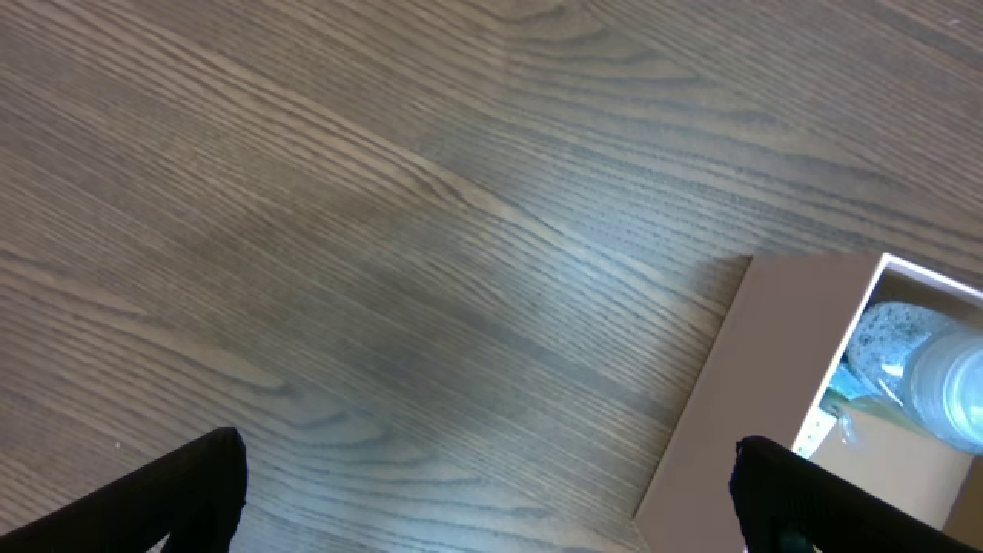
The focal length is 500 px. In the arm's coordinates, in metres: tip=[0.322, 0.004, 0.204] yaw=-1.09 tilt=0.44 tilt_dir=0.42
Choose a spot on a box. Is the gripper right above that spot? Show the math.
Box: pixel (804, 294)
Spot straight below the gripper: (481, 327)
Offset right in the image ≈ 0.159 m
Offset up in the image ≈ 0.024 m
Image right, in the arm's axes = (cos(yaw), sin(yaw)) = (cos(-1.09), sin(-1.09)) = (0.462, -0.887)
Image up, in the arm's axes = (-sin(yaw), cos(yaw)) = (0.887, 0.462)
Move = offset right × image right + offset up × image up = 0.159 × (0.462, -0.887) + 0.024 × (0.887, 0.462) = (0.095, -0.130) m
New position = tip + move = (0.322, 0.004) + (0.095, -0.130) = (0.417, -0.126) m
Distance to move = √(0.095² + (-0.130)²) = 0.161 m
Lined up (within 0.02 m)? 0.161 ≥ 0.02, so no
